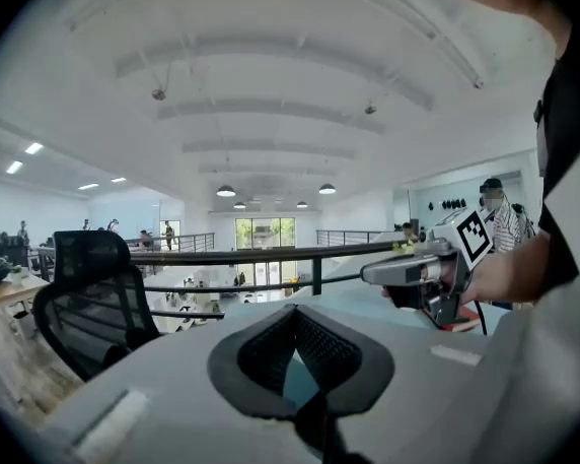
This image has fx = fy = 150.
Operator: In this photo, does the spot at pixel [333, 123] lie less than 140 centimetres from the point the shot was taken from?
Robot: no
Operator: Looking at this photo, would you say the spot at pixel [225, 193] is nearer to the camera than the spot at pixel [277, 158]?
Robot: yes
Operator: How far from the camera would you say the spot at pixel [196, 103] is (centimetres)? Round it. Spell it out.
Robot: two hundred thirty-four centimetres
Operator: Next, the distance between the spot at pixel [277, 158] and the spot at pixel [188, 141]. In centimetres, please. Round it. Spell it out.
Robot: two hundred eighty centimetres
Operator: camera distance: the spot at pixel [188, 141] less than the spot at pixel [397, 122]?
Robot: no
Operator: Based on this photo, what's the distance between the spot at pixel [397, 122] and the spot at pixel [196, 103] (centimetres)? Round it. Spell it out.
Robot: four hundred sixty-five centimetres
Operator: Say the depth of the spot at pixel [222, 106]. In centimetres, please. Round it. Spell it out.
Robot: two hundred fifty-eight centimetres
